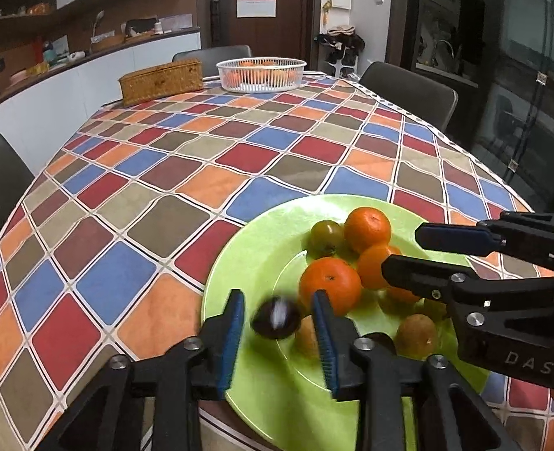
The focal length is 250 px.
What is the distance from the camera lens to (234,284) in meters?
0.170

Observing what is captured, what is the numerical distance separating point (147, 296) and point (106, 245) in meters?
0.087

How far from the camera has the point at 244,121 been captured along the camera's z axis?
44.1cm

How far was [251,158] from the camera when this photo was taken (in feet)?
1.093

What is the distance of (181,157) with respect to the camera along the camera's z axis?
34.1 centimetres

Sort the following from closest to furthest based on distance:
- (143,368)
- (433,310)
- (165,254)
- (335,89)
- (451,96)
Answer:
1. (143,368)
2. (433,310)
3. (165,254)
4. (451,96)
5. (335,89)

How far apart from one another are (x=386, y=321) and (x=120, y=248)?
0.243m

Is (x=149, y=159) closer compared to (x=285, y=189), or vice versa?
(x=285, y=189)

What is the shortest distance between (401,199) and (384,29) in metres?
1.861

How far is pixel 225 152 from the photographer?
0.349m

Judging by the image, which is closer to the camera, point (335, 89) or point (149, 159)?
point (149, 159)

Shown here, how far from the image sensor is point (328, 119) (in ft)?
1.516

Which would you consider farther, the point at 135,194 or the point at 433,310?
the point at 135,194

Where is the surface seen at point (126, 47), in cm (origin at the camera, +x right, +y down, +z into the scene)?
(-100.3, -119.6, 115.8)

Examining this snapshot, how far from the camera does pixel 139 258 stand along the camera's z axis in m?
0.205

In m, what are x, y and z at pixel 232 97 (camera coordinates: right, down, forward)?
(-0.111, -0.320, 0.573)

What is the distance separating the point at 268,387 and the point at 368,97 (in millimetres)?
737

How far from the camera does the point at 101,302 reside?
16.9cm

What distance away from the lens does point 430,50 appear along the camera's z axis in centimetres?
185.2

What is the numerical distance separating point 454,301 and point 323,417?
93mm

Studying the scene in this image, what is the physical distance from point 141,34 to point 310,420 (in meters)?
2.012

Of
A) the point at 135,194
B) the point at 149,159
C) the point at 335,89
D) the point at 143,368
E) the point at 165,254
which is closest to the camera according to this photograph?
the point at 143,368

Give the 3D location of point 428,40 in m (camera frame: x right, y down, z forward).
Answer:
(1.596, -1.968, 1.778)
